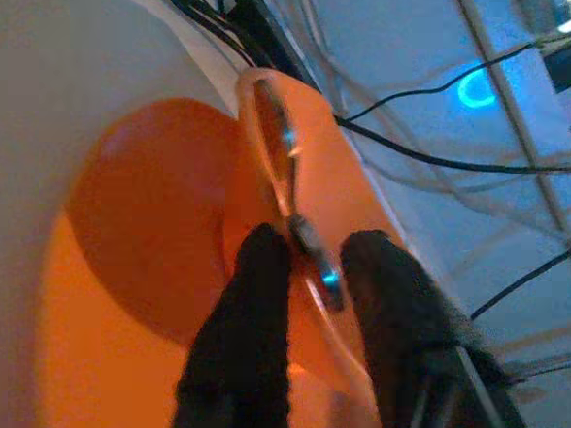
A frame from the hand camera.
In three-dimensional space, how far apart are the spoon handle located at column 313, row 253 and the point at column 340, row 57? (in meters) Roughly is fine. Looks like 0.39 m.
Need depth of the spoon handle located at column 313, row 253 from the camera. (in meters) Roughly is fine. 0.10 m or so.
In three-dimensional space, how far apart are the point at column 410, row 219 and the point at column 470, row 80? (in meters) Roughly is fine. I'd say 0.18 m.
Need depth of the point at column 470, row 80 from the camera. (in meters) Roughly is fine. Its depth is about 0.41 m.
